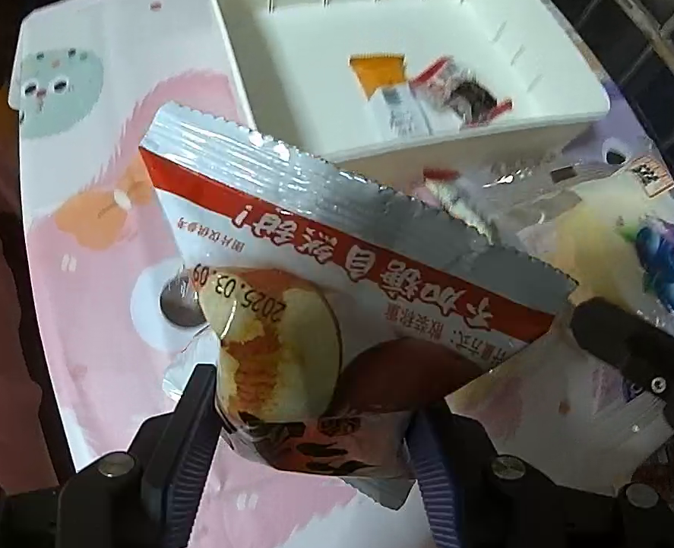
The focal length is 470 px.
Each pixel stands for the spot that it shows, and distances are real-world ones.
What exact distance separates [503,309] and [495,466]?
2.9 centimetres

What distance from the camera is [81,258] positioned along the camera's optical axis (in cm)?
32.1

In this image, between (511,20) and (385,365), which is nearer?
(385,365)

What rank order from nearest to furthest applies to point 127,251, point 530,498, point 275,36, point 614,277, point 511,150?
point 530,498
point 614,277
point 127,251
point 511,150
point 275,36

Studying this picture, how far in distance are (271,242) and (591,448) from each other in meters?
0.38

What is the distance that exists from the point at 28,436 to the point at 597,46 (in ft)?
3.27

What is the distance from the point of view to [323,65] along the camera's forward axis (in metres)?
0.41

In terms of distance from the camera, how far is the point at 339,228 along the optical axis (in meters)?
0.08

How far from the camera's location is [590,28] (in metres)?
0.58

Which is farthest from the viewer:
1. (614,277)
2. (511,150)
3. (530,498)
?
(511,150)

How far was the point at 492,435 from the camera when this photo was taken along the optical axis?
332mm

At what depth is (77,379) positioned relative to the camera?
0.29m

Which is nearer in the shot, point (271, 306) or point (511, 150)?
point (271, 306)

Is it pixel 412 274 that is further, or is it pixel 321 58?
pixel 321 58

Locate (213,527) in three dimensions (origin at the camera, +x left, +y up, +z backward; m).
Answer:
(0.082, -0.175, -0.280)

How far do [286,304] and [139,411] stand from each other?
0.865 ft

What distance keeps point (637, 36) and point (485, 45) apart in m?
0.29

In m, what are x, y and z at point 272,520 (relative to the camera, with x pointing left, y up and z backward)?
(0.042, -0.170, -0.289)

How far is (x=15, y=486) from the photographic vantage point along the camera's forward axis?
0.42 metres

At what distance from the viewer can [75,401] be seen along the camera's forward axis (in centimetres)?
28.9

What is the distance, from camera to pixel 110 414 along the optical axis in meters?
0.29

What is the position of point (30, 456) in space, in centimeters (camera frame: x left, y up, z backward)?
(38.9, -24.0, -47.4)

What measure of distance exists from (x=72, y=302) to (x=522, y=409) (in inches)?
14.06
